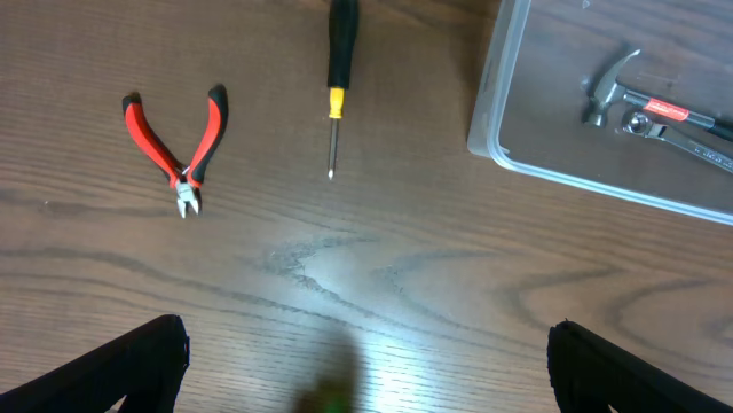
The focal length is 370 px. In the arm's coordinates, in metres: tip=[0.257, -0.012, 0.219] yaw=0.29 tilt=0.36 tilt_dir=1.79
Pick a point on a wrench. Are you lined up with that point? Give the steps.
Wrench: pixel (639, 125)
Where the gripper would land: (361, 220)
Error right in the picture ≈ 0.238 m
Error up in the picture ≈ 0.085 m
Picture right, in the arm's axes = (cos(yaw), sin(yaw)) = (cos(0.29), sin(0.29)) = (0.958, 0.286)
Picture up, in the arm's axes = (-sin(yaw), cos(yaw)) = (-0.286, 0.958)
Move = error right × picture right + error up × picture up = 0.238 × (0.958, 0.286) + 0.085 × (-0.286, 0.958) = (0.204, 0.149) m
Target = tip + move = (0.257, -0.012) + (0.204, 0.149) = (0.461, 0.137) m
Distance to move = √(0.204² + 0.149²) = 0.253 m
Lined up (within 0.02 m)? 0.253 ≥ 0.02, so no
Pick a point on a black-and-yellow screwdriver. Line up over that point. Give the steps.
Black-and-yellow screwdriver: pixel (339, 56)
Where the gripper would land: (361, 220)
Error right in the picture ≈ -0.019 m
Error up in the picture ≈ 0.134 m
Picture right, in the arm's axes = (cos(yaw), sin(yaw)) = (cos(0.29), sin(0.29)) = (0.958, 0.286)
Picture up, in the arm's axes = (-sin(yaw), cos(yaw)) = (-0.286, 0.958)
Move = error right × picture right + error up × picture up = -0.019 × (0.958, 0.286) + 0.134 × (-0.286, 0.958) = (-0.057, 0.123) m
Target = tip + move = (0.257, -0.012) + (-0.057, 0.123) = (0.200, 0.111) m
Distance to move = √((-0.057)² + 0.123²) = 0.136 m
Lined up before moving (within 0.02 m)? 0.136 ≥ 0.02, so no
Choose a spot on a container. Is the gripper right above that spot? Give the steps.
Container: pixel (558, 39)
Where the gripper would land: (361, 220)
Error right in the picture ≈ 0.163 m
Error up in the picture ≈ 0.155 m
Picture right, in the arm's axes = (cos(yaw), sin(yaw)) = (cos(0.29), sin(0.29)) = (0.958, 0.286)
Picture up, in the arm's axes = (-sin(yaw), cos(yaw)) = (-0.286, 0.958)
Move = error right × picture right + error up × picture up = 0.163 × (0.958, 0.286) + 0.155 × (-0.286, 0.958) = (0.112, 0.195) m
Target = tip + move = (0.257, -0.012) + (0.112, 0.195) = (0.369, 0.183) m
Distance to move = √(0.112² + 0.195²) = 0.225 m
Lined up (within 0.02 m)? 0.225 ≥ 0.02, so no
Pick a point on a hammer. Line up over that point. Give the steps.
Hammer: pixel (612, 92)
Where the gripper would land: (361, 220)
Error right in the picture ≈ 0.212 m
Error up in the picture ≈ 0.112 m
Picture right, in the arm's axes = (cos(yaw), sin(yaw)) = (cos(0.29), sin(0.29)) = (0.958, 0.286)
Picture up, in the arm's axes = (-sin(yaw), cos(yaw)) = (-0.286, 0.958)
Move = error right × picture right + error up × picture up = 0.212 × (0.958, 0.286) + 0.112 × (-0.286, 0.958) = (0.171, 0.168) m
Target = tip + move = (0.257, -0.012) + (0.171, 0.168) = (0.428, 0.156) m
Distance to move = √(0.171² + 0.168²) = 0.240 m
Lined up before moving (within 0.02 m)? 0.240 ≥ 0.02, so no
